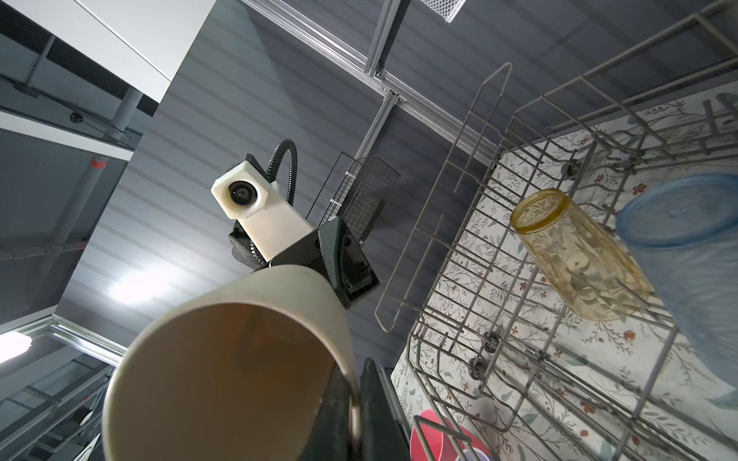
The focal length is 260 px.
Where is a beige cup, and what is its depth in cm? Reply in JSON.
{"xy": [216, 389], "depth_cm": 12.0}
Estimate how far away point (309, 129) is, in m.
0.769
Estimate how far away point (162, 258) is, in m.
0.736
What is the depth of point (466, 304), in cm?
60.9
